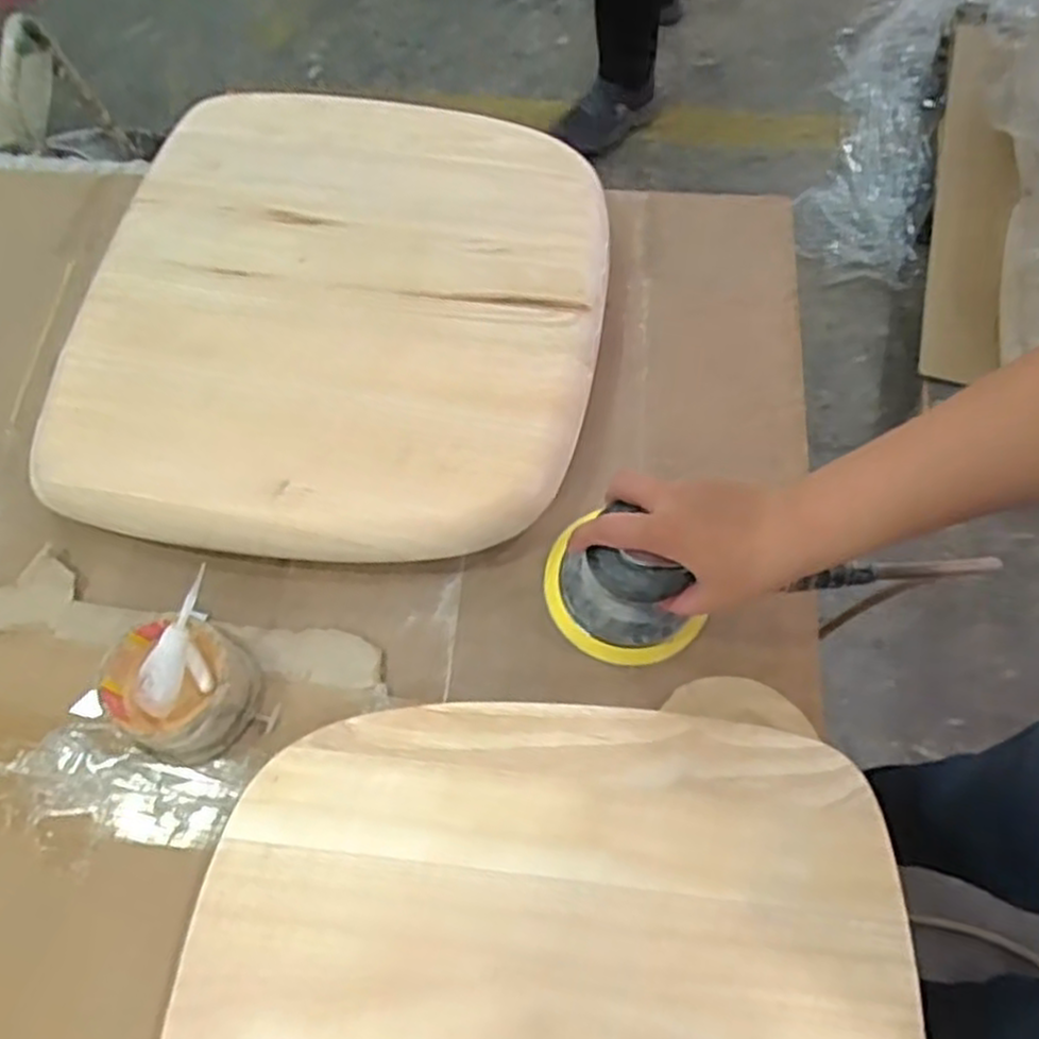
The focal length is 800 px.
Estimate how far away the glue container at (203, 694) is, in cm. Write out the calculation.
Endpoints: (119, 642), (243, 733)
Actual size ~ 10.3 cm
Size in the image = sqrt((243 - 119)**2 + (733 - 642)**2) = 154 px
Depth = focal length * actual size / size in the image = 800 * 10.3 / 154 = 53.5 cm
